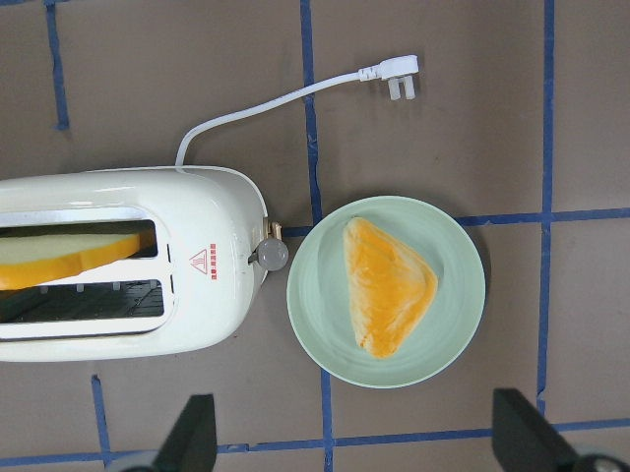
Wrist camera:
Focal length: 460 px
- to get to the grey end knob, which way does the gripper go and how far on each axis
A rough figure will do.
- Go 0.05 metres to the left, 0.03 metres up and 0.18 metres forward.
